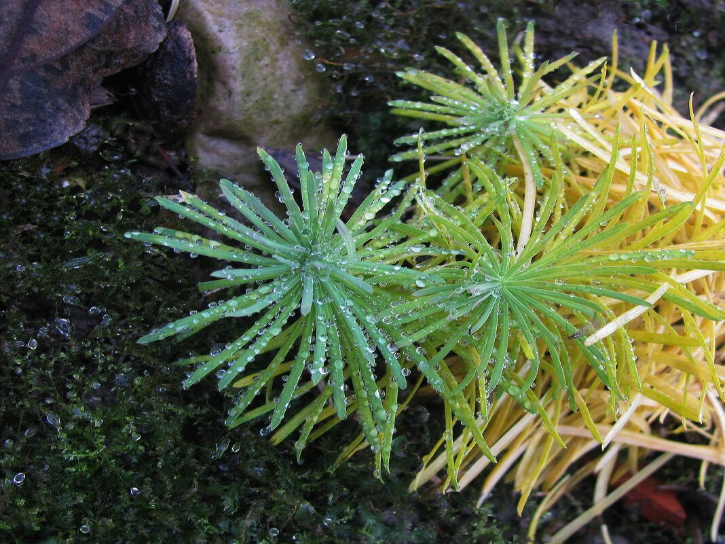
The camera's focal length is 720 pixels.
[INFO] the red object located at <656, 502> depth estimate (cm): 20.6
